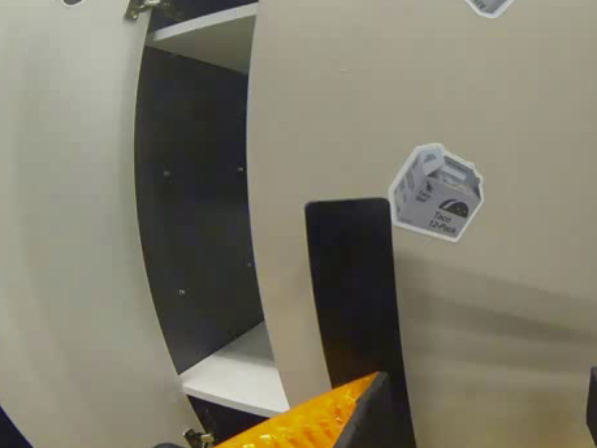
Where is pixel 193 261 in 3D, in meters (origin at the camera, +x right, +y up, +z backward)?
(-0.139, -0.052, -0.520)

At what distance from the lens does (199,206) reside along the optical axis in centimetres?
52.8

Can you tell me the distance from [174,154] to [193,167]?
0.039 metres

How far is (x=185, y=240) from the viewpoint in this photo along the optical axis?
50.8cm

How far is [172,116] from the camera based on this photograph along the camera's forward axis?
0.464m

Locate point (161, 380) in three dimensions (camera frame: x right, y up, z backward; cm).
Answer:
(-18.5, -20.2, -45.3)

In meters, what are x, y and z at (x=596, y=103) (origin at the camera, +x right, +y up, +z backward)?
(0.184, 0.091, -0.203)

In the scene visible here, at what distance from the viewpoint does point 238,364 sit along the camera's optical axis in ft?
1.739

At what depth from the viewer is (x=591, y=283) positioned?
223 millimetres

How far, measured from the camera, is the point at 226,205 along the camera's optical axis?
578mm

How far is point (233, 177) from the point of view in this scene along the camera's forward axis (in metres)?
0.583

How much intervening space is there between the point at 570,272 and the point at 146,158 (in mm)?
426

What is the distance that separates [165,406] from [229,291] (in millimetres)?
211

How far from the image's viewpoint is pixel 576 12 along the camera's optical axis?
0.195 metres

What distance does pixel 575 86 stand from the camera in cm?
20.6
